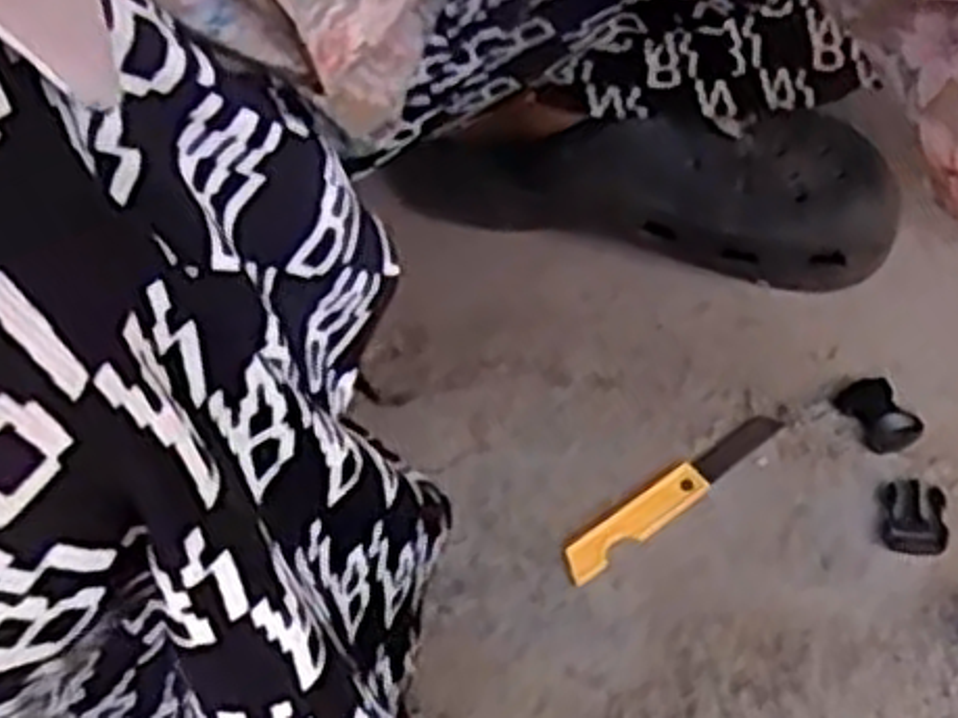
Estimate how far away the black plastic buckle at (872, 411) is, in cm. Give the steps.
Edge pixels: (851, 381), (905, 448)
Actual size parallel to the image plane ≈ 3.9 cm
Apparent size = √((905 − 851)² + (448 − 381)²) = 86 px
Focal length ≈ 1290 px
Distance = focal length × actual size ÷ apparent size = 1290 × 3.9 ÷ 86 = 58.5 cm
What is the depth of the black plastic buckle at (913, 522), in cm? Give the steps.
Edge pixels: (913, 478), (913, 556)
Actual size parallel to the image plane ≈ 3.3 cm
Apparent size = 556 − 478 = 78 px
Distance = focal length × actual size ÷ apparent size = 1290 × 3.3 ÷ 78 = 54.6 cm
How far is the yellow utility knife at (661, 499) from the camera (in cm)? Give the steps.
Edge pixels: (567, 573), (777, 418)
Actual size parallel to the image plane ≈ 11.2 cm
Apparent size = √((777 − 567)² + (573 − 418)²) = 261 px
Distance = focal length × actual size ÷ apparent size = 1290 × 11.2 ÷ 261 = 55.4 cm
